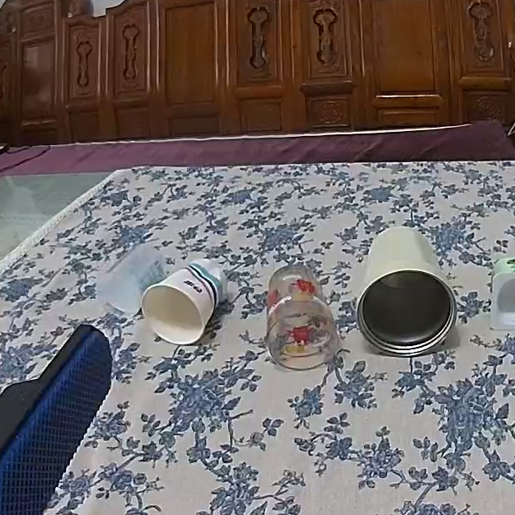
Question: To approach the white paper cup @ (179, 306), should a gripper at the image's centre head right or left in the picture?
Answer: left

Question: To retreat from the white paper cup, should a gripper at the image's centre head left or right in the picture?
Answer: right

